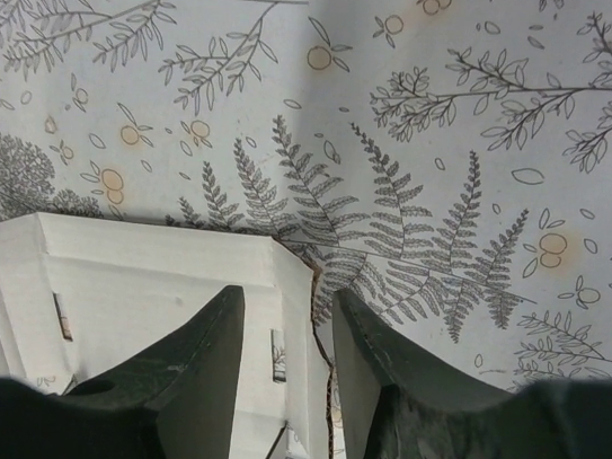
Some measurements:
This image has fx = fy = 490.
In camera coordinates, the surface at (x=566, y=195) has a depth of 0.169 m.
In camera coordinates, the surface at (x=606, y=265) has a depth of 0.174 m.
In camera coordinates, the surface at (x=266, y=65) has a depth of 0.180 m.
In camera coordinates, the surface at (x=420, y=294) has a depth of 0.198 m.
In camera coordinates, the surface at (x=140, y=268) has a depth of 0.230 m.
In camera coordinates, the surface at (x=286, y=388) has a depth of 0.235 m.
